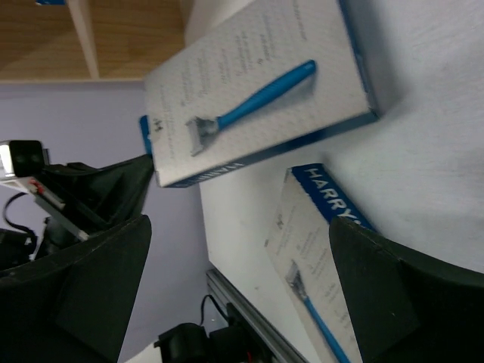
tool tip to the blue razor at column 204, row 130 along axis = 4.1 inches
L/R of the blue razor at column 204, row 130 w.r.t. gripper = left
